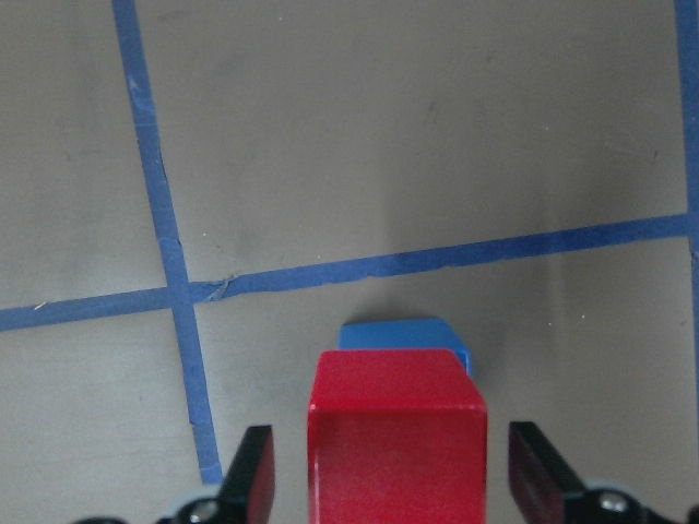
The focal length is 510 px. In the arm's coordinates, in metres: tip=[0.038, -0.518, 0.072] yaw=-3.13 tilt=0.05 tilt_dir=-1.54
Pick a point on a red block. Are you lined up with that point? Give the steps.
Red block: at (397, 437)
Going straight down, the gripper lands at: (389, 444)
Error right in the image ≈ 0.001 m
Error up in the image ≈ 0.011 m
Image right, in the arm's axes = (cos(yaw), sin(yaw)) = (cos(-3.13), sin(-3.13)) = (-1.000, -0.012)
Image up, in the arm's axes = (-sin(yaw), cos(yaw)) = (0.012, -1.000)
Move = error right × image right + error up × image up = 0.001 × (-1.000, -0.012) + 0.011 × (0.012, -1.000) = (-0.001, -0.011) m
Target = tip + move = (0.038, -0.518) + (-0.001, -0.011) = (0.037, -0.529) m
Distance to move = √((-0.001)² + (-0.011)²) = 0.011 m
Lined up (within 0.02 m)? 0.011 < 0.02, so yes
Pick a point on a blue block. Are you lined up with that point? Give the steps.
Blue block: at (403, 333)
Going straight down, the gripper lands at: (389, 444)
Error right in the image ≈ 0.010 m
Error up in the image ≈ 0.024 m
Image right, in the arm's axes = (cos(yaw), sin(yaw)) = (cos(-3.13), sin(-3.13)) = (-1.000, -0.012)
Image up, in the arm's axes = (-sin(yaw), cos(yaw)) = (0.012, -1.000)
Move = error right × image right + error up × image up = 0.010 × (-1.000, -0.012) + 0.024 × (0.012, -1.000) = (-0.010, -0.024) m
Target = tip + move = (0.038, -0.518) + (-0.010, -0.024) = (0.028, -0.542) m
Distance to move = √((-0.010)² + (-0.024)²) = 0.026 m
Lined up (within 0.02 m)? 0.026 ≥ 0.02, so no
